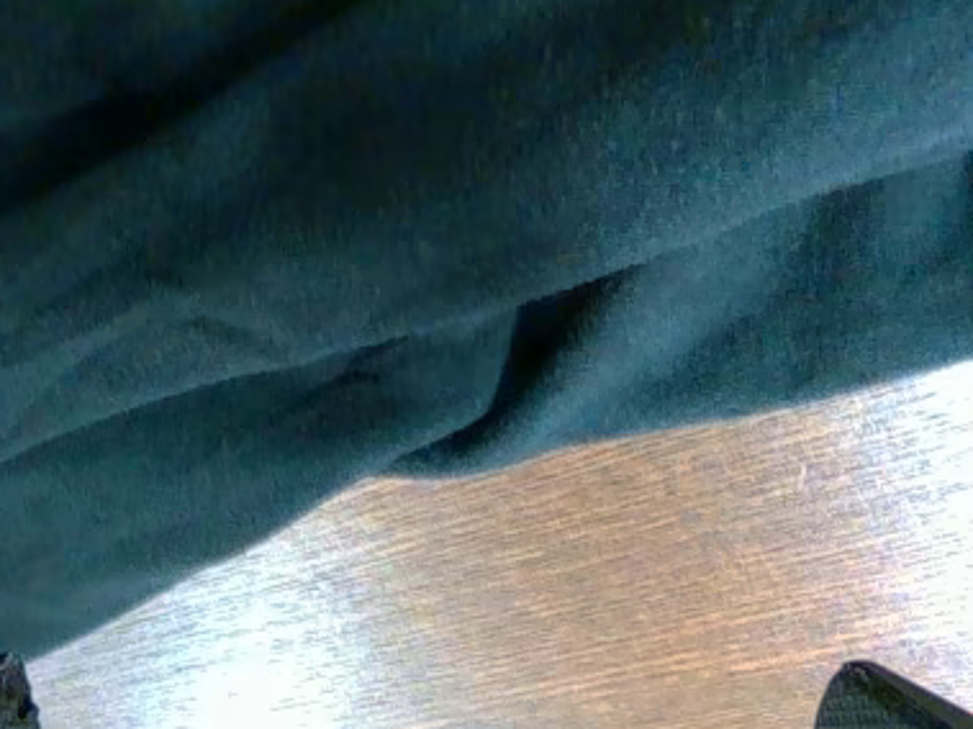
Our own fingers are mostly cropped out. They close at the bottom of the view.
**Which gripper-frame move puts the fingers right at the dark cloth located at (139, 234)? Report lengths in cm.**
left 5.5 cm; up 3.3 cm; forward 8.5 cm

